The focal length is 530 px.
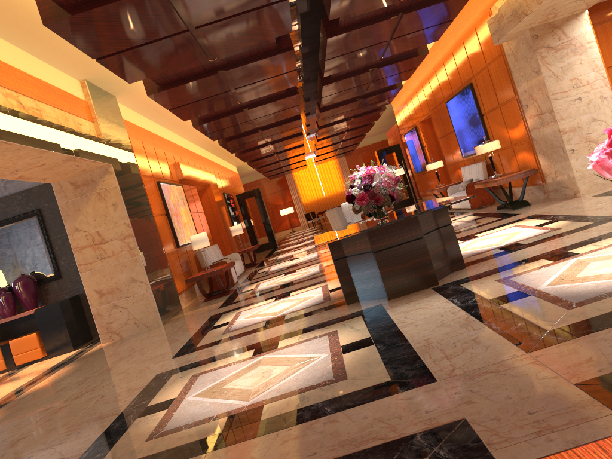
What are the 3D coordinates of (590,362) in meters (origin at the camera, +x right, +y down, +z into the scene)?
(1.35, 0.73, 2.51)

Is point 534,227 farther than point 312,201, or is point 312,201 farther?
point 312,201

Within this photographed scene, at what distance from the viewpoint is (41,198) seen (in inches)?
380

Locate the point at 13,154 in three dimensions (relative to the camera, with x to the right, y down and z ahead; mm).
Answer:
(-3415, -628, 6182)

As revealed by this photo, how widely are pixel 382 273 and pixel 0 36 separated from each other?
209 inches

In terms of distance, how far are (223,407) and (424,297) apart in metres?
2.16

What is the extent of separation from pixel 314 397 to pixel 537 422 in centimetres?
141

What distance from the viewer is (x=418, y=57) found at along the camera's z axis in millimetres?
10417

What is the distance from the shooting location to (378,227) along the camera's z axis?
5.05 meters

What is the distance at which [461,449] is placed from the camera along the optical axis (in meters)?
2.11

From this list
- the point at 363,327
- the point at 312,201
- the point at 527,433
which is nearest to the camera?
the point at 527,433

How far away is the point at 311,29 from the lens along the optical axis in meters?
9.56

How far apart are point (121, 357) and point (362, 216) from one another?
7.21 meters

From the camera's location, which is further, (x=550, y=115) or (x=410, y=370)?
(x=550, y=115)

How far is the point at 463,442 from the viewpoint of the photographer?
7.07ft

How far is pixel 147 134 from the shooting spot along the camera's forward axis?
38.2 feet

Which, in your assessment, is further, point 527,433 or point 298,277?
point 298,277

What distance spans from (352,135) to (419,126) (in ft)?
13.9

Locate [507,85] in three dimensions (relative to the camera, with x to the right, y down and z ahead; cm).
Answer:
(359, -218, 943)

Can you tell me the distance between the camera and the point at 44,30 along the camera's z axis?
6.55 metres

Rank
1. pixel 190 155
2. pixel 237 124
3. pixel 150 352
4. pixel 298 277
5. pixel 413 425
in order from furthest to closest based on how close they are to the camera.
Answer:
1. pixel 190 155
2. pixel 237 124
3. pixel 298 277
4. pixel 150 352
5. pixel 413 425

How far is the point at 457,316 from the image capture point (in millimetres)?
3940

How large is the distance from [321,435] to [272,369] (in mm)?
1490
